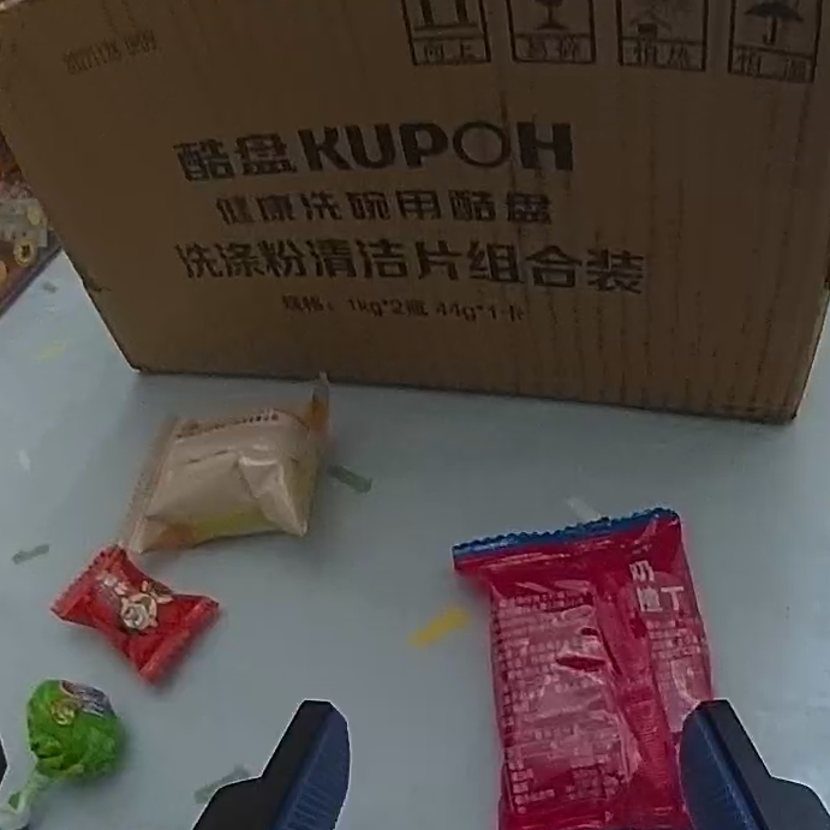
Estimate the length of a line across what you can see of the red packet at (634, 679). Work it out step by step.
Real size ~ 4.7 cm
Opposite edges: (494, 700), (712, 669)
Size in the image = sqrt((712 - 494)**2 + (700 - 669)**2) = 220 px
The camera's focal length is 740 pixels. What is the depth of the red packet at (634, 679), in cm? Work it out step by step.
Depth = focal length * real size / size in the image = 740 * 4.7 / 220 = 15.8 cm
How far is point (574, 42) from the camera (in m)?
0.122
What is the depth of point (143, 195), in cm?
17.4
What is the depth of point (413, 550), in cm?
19.3
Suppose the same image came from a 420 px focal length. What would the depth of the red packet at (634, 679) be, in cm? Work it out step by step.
Depth = focal length * real size / size in the image = 420 * 4.7 / 220 = 9.0 cm
